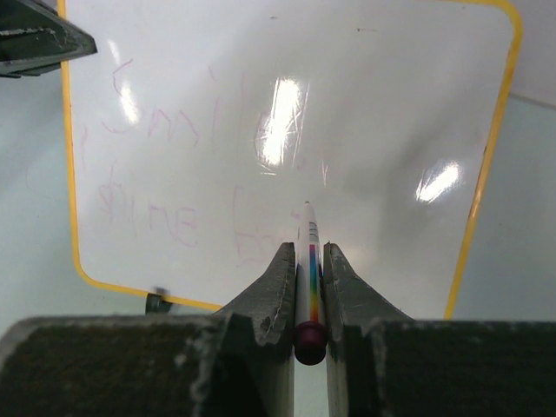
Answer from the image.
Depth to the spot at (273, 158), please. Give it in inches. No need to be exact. 12 inches.
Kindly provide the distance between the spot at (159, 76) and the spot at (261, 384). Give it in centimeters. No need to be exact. 30 centimeters.
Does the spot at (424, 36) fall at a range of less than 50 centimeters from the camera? Yes.
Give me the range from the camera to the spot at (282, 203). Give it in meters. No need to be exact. 0.31 meters.
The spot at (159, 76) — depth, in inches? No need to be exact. 12 inches.
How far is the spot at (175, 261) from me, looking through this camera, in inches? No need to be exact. 14 inches.
